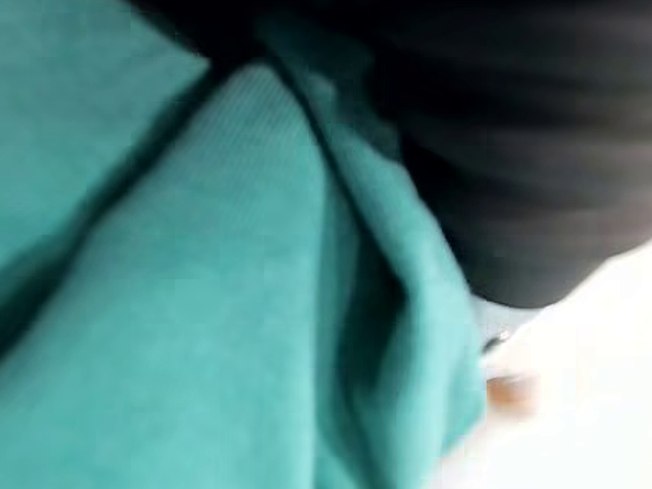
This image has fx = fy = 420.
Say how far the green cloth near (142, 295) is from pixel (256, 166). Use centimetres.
2.5 cm
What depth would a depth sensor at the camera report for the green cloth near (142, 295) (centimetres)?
5.9 cm
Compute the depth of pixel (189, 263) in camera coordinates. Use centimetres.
6.2 cm
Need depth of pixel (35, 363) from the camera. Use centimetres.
5.5 cm
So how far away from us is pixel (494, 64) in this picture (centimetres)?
6.1 cm
